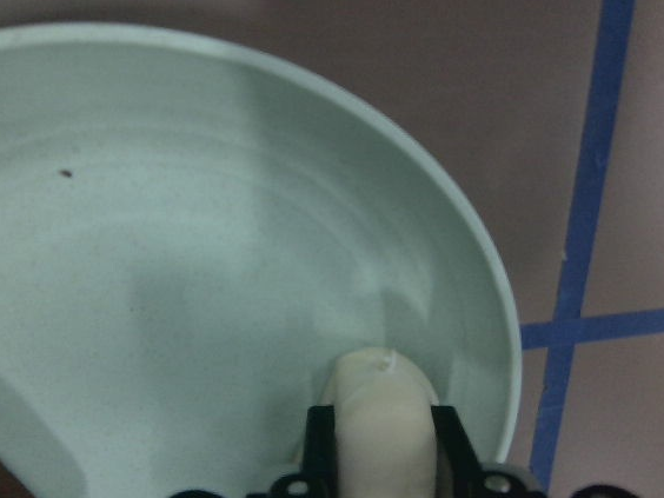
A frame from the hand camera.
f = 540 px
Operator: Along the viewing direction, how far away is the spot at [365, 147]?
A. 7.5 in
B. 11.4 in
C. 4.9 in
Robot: C
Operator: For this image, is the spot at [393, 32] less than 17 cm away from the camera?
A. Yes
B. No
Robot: A
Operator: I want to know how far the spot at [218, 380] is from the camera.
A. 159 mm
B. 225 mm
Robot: A
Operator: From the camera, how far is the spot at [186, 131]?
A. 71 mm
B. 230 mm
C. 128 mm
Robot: C
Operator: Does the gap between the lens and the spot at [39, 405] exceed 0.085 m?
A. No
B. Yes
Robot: B
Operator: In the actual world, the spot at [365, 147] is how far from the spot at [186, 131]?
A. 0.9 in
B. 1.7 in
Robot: B
